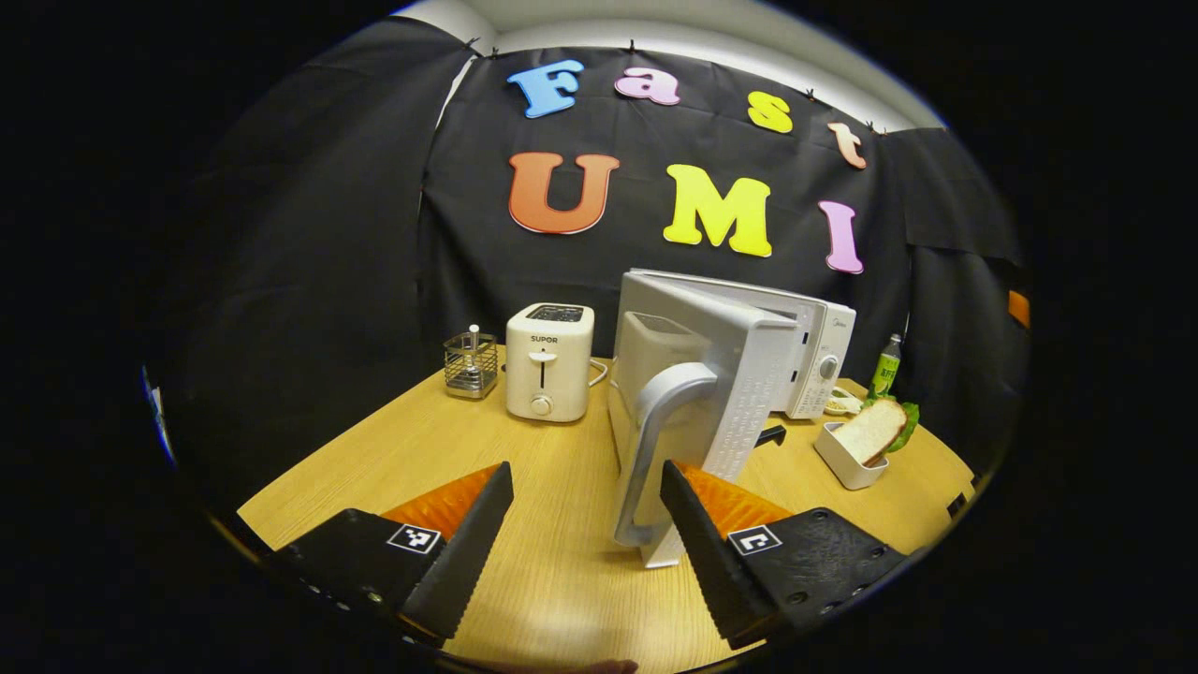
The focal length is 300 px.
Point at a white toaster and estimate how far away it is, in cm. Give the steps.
Position in the image: (550, 329)
Endpoints: (507, 358), (589, 365)
Span in pixels = sqrt((589 - 507)^2 + (365 - 358)^2) = 82 px
True span: about 11.1 cm
Depth = focal length * true span / span in pixels = 300 * 11.1 / 82 = 40.6 cm
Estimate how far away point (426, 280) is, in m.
0.715
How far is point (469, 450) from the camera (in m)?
0.322
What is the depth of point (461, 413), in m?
0.405
